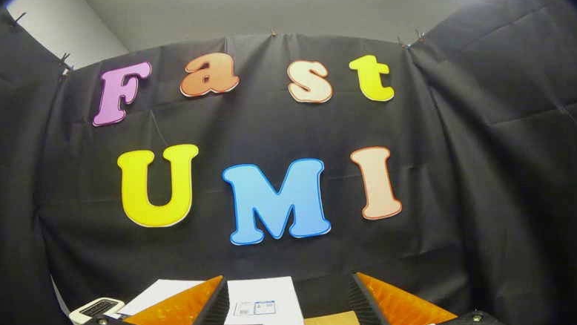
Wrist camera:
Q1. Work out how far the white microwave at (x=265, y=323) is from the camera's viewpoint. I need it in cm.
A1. 34.9 cm

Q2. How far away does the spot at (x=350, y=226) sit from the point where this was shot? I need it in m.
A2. 0.804 m

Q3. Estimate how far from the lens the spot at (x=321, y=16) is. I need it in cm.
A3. 182.3 cm

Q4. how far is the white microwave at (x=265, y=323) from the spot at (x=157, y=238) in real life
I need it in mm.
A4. 527 mm

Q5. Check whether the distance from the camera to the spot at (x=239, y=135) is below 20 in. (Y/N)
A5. N

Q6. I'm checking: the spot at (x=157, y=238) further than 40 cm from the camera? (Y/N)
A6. Y

